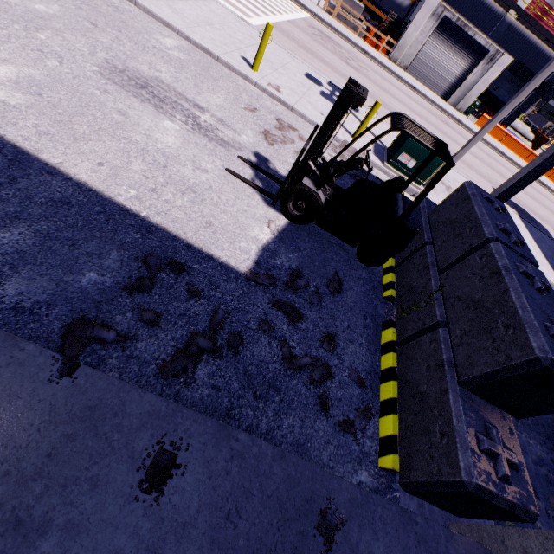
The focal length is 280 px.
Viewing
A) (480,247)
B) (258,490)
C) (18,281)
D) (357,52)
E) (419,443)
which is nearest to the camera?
(258,490)

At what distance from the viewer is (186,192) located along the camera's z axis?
14.6ft

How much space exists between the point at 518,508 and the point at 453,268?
2.95 metres

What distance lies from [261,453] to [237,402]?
64 cm

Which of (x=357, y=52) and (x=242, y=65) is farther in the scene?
(x=357, y=52)

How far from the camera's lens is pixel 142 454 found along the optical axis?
2.20 meters

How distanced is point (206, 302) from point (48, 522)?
7.24 ft

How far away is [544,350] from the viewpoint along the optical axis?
2713 mm

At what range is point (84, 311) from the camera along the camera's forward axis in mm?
2834

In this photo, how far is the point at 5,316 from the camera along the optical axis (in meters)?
2.52

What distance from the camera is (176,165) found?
4703 mm

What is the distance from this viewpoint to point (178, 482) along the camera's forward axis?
216 centimetres

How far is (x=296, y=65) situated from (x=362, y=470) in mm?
13148

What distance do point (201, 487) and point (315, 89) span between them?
11961 mm

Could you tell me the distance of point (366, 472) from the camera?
125 inches

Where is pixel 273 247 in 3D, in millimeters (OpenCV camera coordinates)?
(-65, -499, 4625)

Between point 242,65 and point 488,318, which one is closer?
point 488,318

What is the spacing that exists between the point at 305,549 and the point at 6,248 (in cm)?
395

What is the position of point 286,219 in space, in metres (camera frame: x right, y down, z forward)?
(0.19, -1.09, 5.23)

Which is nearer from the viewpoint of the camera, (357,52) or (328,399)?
(328,399)

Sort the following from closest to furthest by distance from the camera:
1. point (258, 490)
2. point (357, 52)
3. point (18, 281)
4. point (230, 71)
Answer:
point (258, 490), point (18, 281), point (230, 71), point (357, 52)

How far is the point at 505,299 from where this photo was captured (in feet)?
10.8

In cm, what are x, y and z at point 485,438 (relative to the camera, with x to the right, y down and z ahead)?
(225, 175, 300)
